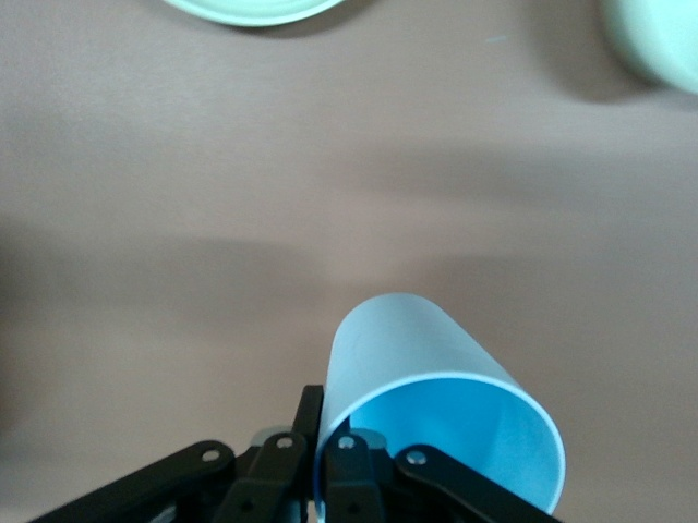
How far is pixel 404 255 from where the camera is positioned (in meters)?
0.303

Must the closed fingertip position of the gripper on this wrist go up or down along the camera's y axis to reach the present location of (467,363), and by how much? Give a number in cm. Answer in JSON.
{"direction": "up", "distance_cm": 3.5}

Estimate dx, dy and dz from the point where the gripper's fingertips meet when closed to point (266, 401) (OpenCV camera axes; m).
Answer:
(-0.059, 0.047, 0.176)

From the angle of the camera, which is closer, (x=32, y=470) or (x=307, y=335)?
(x=307, y=335)

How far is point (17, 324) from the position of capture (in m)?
0.315

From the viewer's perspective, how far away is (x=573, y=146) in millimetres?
281

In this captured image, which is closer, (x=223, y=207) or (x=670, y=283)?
(x=223, y=207)

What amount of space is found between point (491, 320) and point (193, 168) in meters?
0.241

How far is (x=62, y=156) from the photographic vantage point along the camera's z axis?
27.8cm

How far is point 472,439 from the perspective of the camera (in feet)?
0.524

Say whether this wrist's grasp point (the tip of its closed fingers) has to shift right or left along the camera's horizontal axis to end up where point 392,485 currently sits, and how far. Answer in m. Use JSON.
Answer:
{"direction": "right", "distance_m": 0.021}

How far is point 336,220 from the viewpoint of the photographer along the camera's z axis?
0.967 ft

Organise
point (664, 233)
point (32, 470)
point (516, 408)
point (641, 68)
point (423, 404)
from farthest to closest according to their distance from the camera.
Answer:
point (32, 470) > point (664, 233) > point (641, 68) > point (423, 404) > point (516, 408)

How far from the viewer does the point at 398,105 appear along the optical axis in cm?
27.1

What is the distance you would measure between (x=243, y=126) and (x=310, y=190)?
0.059 m

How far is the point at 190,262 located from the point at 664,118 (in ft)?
1.104

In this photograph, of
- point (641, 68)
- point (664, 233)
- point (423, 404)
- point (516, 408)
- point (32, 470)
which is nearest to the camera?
point (516, 408)

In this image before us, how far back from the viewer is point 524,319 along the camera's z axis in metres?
0.321

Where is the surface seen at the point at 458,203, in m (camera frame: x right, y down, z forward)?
(0.073, -0.044, 0.292)

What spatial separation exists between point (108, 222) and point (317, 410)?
0.232 m

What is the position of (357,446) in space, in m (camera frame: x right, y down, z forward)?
(0.001, 0.050, 0.117)

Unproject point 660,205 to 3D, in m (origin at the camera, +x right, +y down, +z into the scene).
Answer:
(0.217, -0.043, 0.295)

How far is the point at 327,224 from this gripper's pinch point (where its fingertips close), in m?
0.160

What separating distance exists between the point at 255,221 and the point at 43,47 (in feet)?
0.539

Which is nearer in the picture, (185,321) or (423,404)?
(423,404)

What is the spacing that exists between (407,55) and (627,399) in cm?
32.1

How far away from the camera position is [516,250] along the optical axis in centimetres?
30.4
